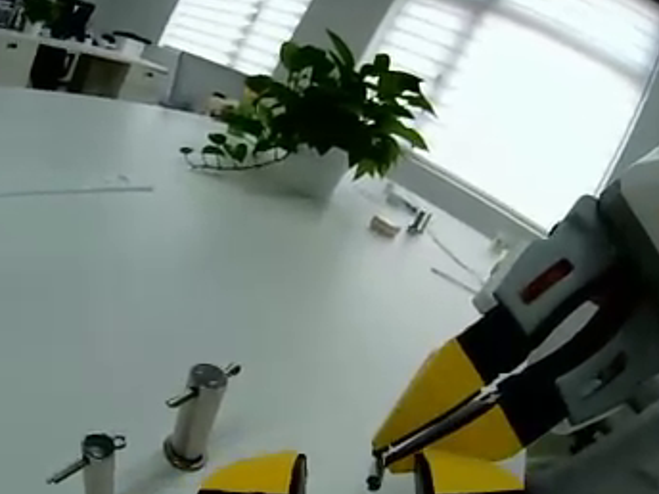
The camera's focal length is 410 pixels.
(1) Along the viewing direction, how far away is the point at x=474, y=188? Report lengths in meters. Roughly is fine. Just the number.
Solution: 2.31
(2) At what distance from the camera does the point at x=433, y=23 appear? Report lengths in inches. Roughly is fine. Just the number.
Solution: 92
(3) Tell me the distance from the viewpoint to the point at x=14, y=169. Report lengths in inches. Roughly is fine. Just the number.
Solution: 15
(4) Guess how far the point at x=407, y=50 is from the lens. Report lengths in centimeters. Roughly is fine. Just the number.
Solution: 243
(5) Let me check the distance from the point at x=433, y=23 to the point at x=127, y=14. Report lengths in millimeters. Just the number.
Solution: 3595
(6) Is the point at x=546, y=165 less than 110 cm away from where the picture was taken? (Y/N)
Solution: N.
